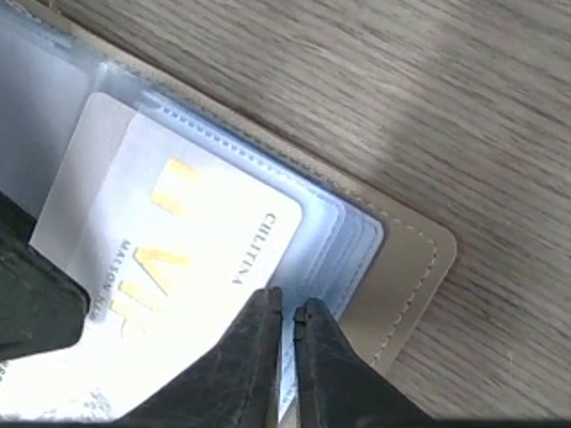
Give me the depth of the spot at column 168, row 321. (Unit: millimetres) I'd estimate 155 mm.
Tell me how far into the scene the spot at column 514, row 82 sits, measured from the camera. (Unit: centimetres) The depth is 13.4 cm.
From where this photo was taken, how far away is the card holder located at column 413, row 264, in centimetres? Depth: 14.6 cm.
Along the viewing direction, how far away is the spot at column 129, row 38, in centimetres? 16.2 cm from the camera.
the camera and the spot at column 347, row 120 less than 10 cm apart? No
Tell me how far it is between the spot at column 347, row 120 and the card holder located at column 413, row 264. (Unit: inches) I'd say 1.3 in.
